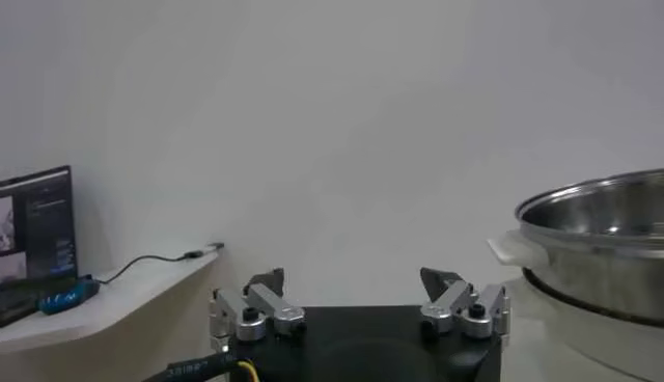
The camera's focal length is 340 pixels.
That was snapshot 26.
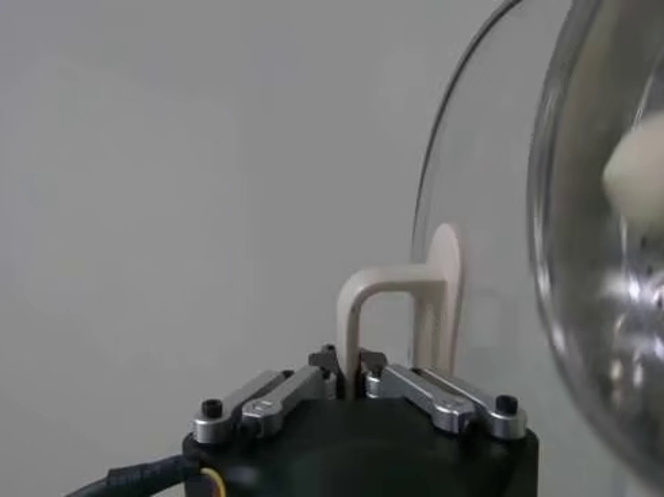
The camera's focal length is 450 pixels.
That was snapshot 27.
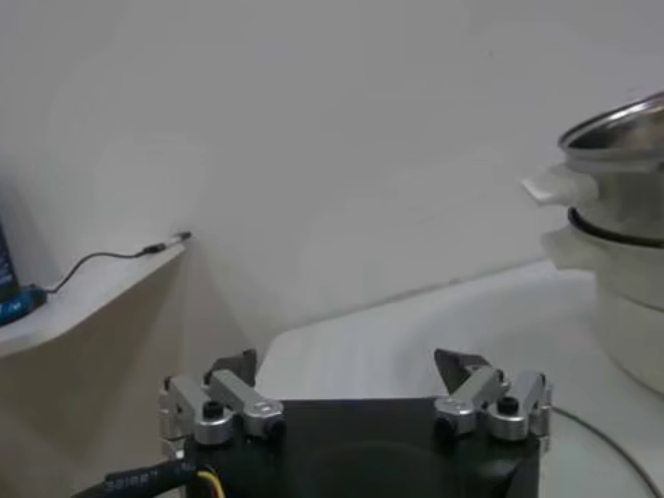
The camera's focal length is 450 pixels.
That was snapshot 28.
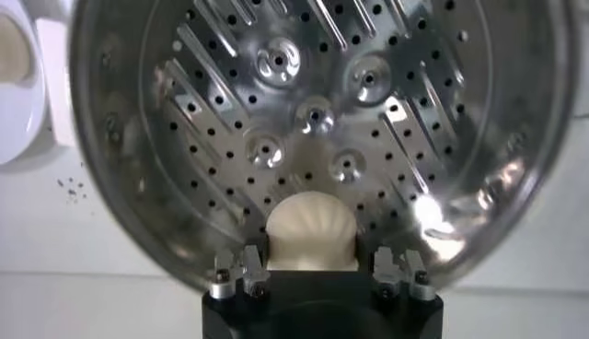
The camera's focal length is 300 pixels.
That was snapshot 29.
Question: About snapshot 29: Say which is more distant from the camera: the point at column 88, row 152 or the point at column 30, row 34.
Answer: point at column 30, row 34

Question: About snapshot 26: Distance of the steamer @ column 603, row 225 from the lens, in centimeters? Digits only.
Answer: 45.9

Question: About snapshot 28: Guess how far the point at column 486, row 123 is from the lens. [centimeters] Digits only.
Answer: 67.3

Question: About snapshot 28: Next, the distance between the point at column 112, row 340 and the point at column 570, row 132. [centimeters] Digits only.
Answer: 83.0

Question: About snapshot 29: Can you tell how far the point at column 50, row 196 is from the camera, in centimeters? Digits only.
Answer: 42.7

